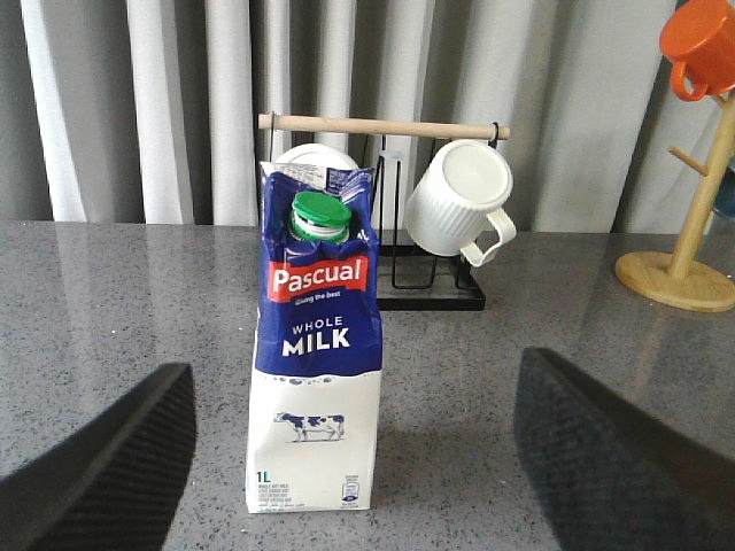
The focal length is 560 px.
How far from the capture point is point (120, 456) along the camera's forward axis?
0.269 feet

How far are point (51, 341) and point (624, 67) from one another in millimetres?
688

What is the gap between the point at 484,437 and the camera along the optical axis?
41.6 centimetres

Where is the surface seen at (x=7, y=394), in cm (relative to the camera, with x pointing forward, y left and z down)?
(42.0, 26.4, 10.4)

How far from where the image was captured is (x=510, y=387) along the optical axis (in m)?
0.473

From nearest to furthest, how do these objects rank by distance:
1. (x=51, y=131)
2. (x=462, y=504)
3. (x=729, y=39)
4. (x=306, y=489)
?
(x=306, y=489) → (x=462, y=504) → (x=729, y=39) → (x=51, y=131)

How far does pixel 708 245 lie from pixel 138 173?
778 millimetres

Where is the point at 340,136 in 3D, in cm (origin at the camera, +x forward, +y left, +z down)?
(67.2, 3.2, -13.8)

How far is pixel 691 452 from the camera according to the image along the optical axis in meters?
0.075

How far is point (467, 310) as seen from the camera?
1.903ft

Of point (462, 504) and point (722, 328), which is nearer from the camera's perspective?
point (462, 504)

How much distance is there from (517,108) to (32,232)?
2.010ft

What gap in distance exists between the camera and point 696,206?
633 millimetres

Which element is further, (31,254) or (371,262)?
(31,254)

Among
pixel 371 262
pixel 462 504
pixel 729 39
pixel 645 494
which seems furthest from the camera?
pixel 729 39

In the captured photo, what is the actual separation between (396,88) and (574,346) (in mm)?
352

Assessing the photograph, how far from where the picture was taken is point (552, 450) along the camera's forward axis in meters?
0.100

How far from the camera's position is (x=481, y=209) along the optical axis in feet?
1.618

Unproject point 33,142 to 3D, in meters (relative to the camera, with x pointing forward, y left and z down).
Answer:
(0.696, 0.406, -0.133)

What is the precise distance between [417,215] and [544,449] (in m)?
0.452

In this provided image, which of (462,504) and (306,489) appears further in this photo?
(462,504)

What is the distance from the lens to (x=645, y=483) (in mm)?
70

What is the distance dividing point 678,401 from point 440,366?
19.8 centimetres
